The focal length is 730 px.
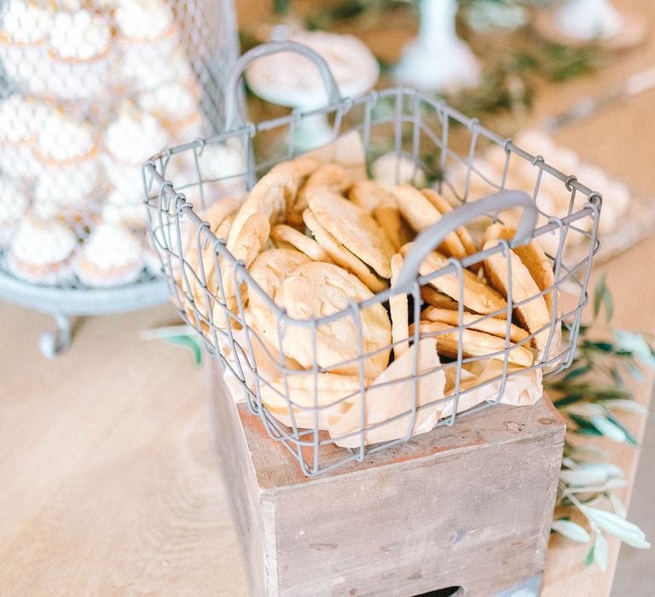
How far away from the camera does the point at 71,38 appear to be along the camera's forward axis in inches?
25.3

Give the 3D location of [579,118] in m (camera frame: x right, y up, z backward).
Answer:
(0.39, 0.27, -1.12)

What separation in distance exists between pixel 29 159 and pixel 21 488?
0.30m

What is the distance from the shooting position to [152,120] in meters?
0.68

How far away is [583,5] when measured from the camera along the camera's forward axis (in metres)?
1.33

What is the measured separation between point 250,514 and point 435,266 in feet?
0.71

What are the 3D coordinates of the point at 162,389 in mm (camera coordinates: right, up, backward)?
(-167, -92, -737)

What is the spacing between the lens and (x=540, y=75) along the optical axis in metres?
1.25

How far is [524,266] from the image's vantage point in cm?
44

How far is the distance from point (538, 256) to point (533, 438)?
12cm

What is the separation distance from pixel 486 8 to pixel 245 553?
1119 millimetres

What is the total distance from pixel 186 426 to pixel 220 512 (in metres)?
0.11

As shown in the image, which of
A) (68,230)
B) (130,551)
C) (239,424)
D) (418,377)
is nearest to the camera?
(418,377)

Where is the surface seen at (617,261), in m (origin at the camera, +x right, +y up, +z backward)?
(0.34, 0.04, -0.86)

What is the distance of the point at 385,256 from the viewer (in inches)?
18.9

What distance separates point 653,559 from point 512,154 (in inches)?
21.1

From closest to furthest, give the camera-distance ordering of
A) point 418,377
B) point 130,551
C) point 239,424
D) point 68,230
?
point 418,377 → point 239,424 → point 130,551 → point 68,230

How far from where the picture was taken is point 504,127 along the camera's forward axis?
3.52ft

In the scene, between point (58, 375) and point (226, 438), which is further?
point (58, 375)

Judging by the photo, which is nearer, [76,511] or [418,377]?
[418,377]

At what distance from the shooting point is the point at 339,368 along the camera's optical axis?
0.40 metres

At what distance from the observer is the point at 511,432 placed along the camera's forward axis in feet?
1.48

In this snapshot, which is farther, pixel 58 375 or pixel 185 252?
pixel 58 375
